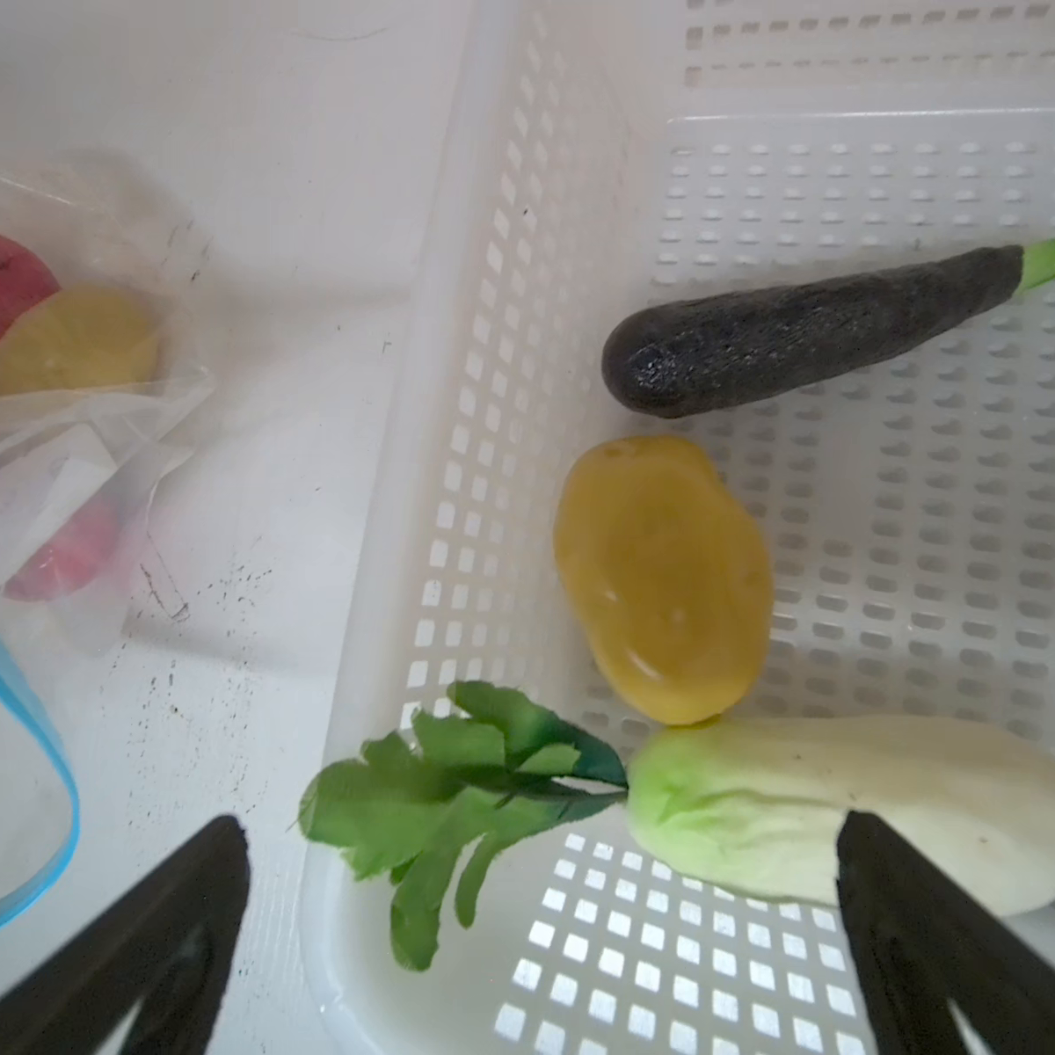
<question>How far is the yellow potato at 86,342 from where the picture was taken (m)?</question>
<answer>0.278 m</answer>
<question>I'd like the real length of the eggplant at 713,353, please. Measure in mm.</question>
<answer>141 mm</answer>
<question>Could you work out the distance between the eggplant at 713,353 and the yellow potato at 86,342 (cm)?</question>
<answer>28.5 cm</answer>
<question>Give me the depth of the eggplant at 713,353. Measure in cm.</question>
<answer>20.5 cm</answer>
